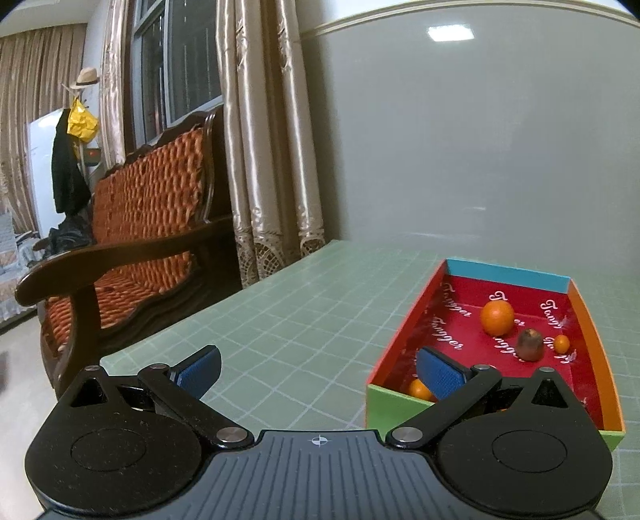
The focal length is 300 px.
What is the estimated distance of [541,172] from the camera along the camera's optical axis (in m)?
0.414

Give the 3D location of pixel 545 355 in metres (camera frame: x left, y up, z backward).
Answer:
(-0.226, -0.079, -0.227)

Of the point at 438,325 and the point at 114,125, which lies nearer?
the point at 438,325

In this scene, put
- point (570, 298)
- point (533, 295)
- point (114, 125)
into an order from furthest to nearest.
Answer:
point (114, 125) > point (533, 295) > point (570, 298)

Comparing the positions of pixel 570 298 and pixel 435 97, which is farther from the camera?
pixel 435 97

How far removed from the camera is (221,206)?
2.454 feet

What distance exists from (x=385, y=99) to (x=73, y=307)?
0.788 m

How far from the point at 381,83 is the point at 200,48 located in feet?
3.754

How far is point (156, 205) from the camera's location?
35.59 inches

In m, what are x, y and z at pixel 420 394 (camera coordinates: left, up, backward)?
(-0.074, -0.087, -0.198)

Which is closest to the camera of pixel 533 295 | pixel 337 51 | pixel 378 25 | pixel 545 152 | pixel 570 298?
pixel 570 298

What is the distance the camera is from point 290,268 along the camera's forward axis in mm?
523

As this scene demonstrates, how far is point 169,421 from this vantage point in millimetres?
61

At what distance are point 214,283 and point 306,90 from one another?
1.760 feet

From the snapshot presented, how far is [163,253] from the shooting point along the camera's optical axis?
0.600 meters

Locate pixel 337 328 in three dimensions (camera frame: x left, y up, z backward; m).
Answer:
(-0.021, -0.059, -0.331)

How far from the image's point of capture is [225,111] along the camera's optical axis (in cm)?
59.0

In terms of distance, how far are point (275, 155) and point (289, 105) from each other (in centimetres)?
12.1

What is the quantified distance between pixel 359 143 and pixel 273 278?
37.1 centimetres

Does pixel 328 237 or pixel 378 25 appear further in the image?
pixel 328 237

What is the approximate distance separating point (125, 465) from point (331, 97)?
0.741 m

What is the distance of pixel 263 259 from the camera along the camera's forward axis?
2.212ft

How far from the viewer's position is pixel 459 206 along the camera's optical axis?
54.0 centimetres
